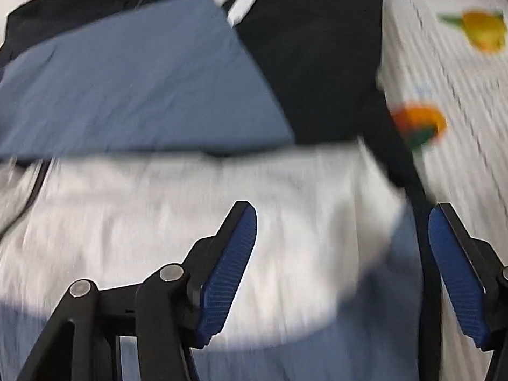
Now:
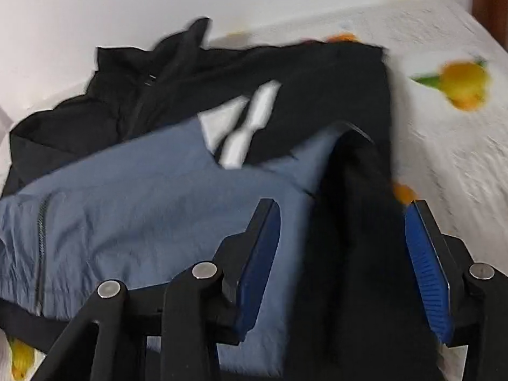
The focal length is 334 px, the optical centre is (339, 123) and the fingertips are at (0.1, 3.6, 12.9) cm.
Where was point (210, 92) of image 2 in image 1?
out of view
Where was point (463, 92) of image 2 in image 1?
[485, 36]
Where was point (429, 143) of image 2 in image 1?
[454, 72]
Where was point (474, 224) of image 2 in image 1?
[500, 151]
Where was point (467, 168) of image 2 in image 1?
[491, 102]
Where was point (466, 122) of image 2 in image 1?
[487, 62]
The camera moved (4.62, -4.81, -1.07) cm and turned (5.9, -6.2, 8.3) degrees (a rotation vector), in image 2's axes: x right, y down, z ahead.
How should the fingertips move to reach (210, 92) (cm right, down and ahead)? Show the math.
Match in image 1: out of view, so can't triangulate
Estimated depth ≈ 34.1 cm
Right of the camera ≈ -14.0 cm
Down from the camera ≈ -3.3 cm
Offset = (right, down, depth) - fingertips = (-14.0, -3.3, 34.1) - (0.1, 3.6, 12.9) = (-14.1, -6.9, 21.2) cm
Between the fingers? no
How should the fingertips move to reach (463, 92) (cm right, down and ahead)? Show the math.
Match in image 1: (485, 36)
Lens distortion: too large to triangulate
Estimated depth ≈ 31.0 cm
Right of the camera ≈ 12.2 cm
Down from the camera ≈ -3.0 cm
Offset = (right, down, depth) - fingertips = (12.2, -3.0, 31.0) - (0.1, 3.6, 12.9) = (12.1, -6.6, 18.1) cm
Between the fingers? no
